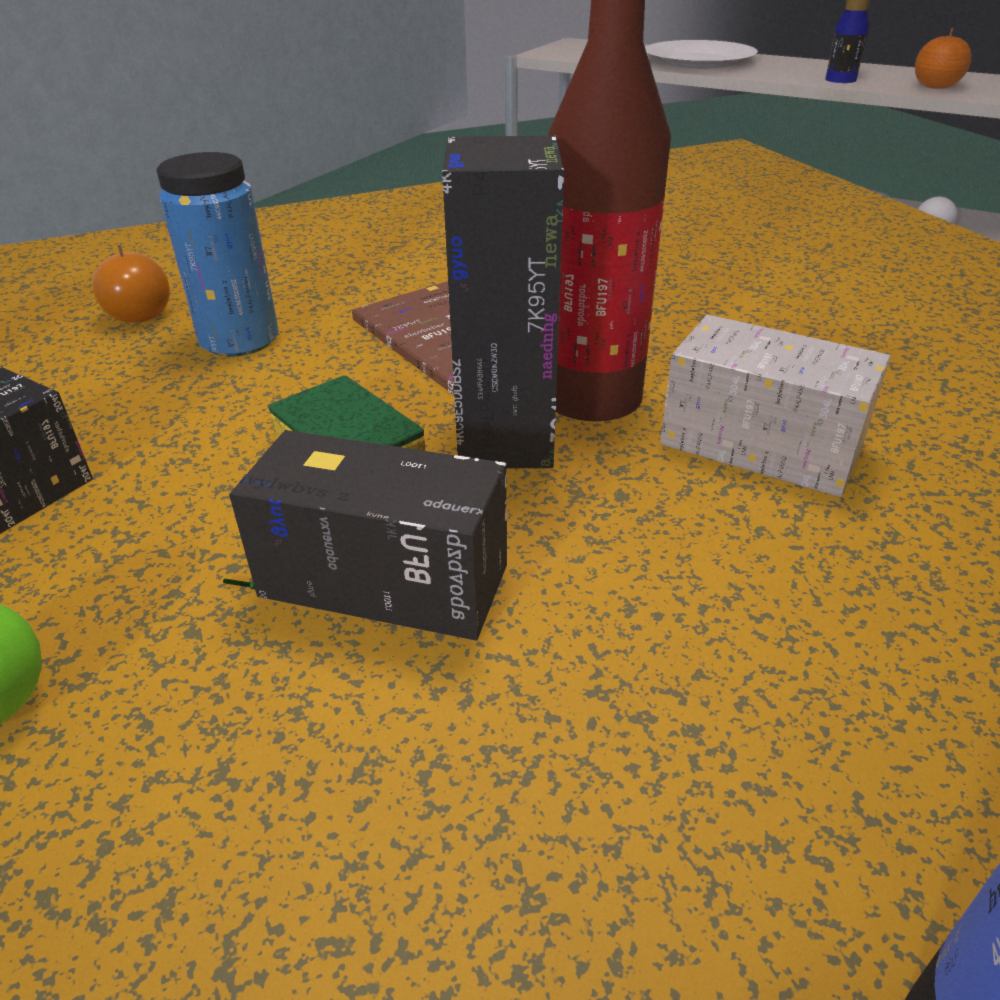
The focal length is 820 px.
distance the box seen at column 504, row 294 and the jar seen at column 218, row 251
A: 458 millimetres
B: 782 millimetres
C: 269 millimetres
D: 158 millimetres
C: 269 millimetres
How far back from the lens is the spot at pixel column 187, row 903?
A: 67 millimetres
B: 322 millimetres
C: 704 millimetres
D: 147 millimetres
B: 322 millimetres
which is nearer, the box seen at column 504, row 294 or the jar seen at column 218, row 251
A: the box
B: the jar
A: the box
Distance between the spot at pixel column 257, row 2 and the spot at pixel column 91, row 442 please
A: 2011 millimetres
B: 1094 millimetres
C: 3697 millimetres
C: 3697 millimetres
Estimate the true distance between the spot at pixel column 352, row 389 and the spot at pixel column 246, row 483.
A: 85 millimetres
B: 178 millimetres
B: 178 millimetres
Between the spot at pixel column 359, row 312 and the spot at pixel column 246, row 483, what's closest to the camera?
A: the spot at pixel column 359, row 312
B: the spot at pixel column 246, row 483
B: the spot at pixel column 246, row 483
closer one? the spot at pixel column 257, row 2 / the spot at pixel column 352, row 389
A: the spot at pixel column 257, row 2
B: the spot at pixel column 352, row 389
B: the spot at pixel column 352, row 389
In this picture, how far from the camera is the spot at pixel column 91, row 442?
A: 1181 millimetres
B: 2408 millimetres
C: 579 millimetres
C: 579 millimetres
